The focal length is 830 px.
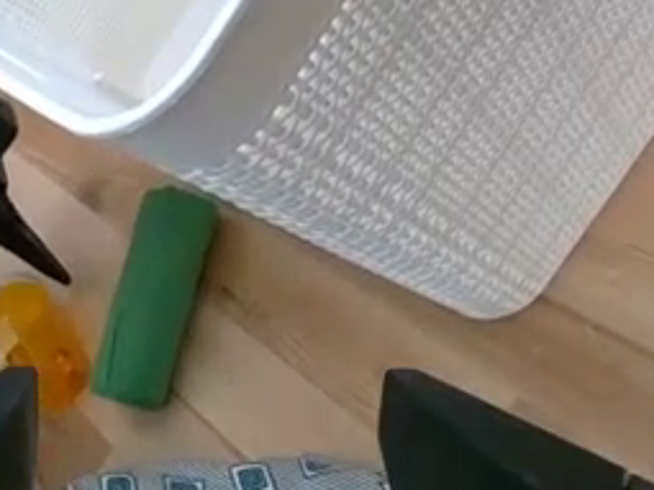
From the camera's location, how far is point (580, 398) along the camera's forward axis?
1.039 ft

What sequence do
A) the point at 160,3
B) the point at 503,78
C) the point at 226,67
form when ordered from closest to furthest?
the point at 226,67, the point at 503,78, the point at 160,3

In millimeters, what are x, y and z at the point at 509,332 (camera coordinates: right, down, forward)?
(66, 33, 336)

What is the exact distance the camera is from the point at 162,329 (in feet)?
1.273

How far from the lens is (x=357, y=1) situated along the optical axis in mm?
171

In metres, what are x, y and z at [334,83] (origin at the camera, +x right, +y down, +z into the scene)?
(0.001, -0.033, 0.178)

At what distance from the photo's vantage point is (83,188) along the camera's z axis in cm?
48.5

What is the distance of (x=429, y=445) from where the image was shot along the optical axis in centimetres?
9.5

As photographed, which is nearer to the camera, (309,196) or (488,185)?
(309,196)

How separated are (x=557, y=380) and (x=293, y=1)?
209 mm

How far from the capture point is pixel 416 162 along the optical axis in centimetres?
21.9

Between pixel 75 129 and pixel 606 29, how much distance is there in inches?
6.76

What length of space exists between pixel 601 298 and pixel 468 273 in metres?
0.071

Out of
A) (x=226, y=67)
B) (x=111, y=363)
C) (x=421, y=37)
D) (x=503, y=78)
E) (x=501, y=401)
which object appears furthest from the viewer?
(x=111, y=363)

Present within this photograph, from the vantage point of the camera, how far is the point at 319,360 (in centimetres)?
37.0

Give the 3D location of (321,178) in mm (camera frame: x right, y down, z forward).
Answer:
(-2, -15, 193)

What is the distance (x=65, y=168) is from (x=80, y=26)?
0.099 metres

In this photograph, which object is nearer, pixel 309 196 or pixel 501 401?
pixel 309 196

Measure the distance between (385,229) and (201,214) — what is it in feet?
0.643

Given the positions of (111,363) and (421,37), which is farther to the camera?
(111,363)

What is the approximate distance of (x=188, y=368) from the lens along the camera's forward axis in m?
0.401

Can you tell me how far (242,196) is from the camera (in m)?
0.188

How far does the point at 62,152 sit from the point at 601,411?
343mm
